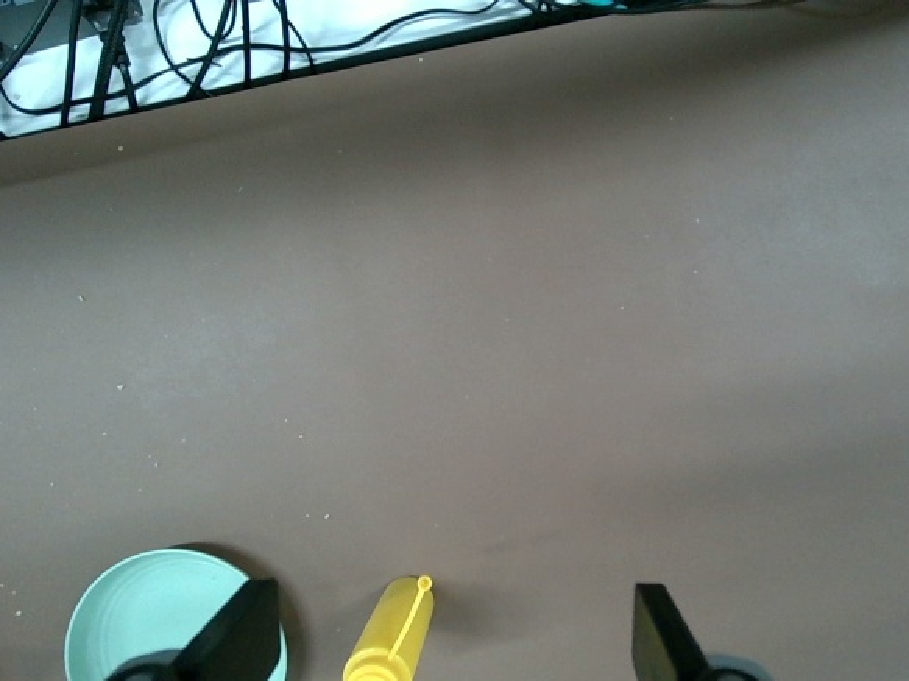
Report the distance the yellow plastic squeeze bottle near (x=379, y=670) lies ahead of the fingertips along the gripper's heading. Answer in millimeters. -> The yellow plastic squeeze bottle near (x=379, y=670) is 225 millimeters ahead.
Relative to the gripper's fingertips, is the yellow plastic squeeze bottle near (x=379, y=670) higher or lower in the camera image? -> In the camera image, the yellow plastic squeeze bottle near (x=379, y=670) appears lower than the gripper's fingertips.
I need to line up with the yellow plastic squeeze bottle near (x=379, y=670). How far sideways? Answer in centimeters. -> Looks like 7.0 centimeters left.
